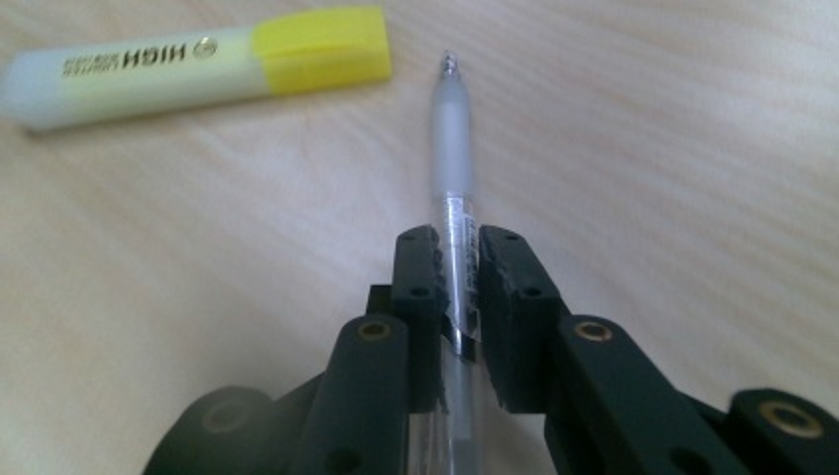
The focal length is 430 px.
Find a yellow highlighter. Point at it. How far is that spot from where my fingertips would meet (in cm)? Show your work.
Where the fingertips would meet: pixel (452, 262), depth ~ 11.2 cm
Yellow highlighter: pixel (313, 50), depth ~ 13.0 cm
Forward = object depth - fingertip depth = 13.0 - 11.2 = 1.8 cm
Right of the fingertips ~ -4.1 cm
Down from the fingertips ~ -6.3 cm
Straight-line distance = sqrt(forward**2 + right**2 + down**2) = sqrt(1.8**2 + (-4.1)**2 + (-6.3)**2) = 7.7 cm
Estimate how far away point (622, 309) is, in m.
0.111
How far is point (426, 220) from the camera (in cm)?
10.5
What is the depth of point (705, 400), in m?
0.102
